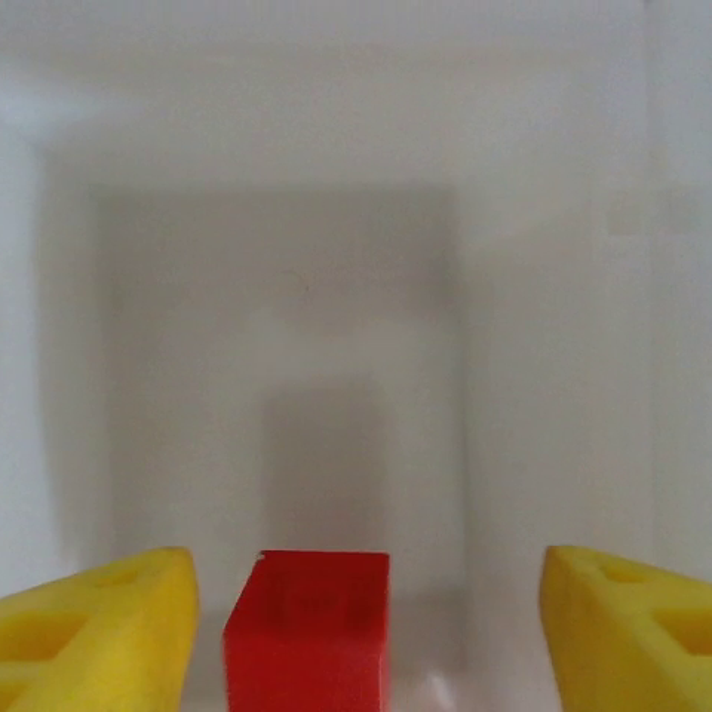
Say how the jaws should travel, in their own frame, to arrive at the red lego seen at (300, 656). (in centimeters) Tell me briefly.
Approximately 1.1 cm left, 1.6 cm down and 0.2 cm back.
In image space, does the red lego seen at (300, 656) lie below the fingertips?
Yes.
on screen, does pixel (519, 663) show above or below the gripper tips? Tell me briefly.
In the frame, pixel (519, 663) is below the gripper tips.
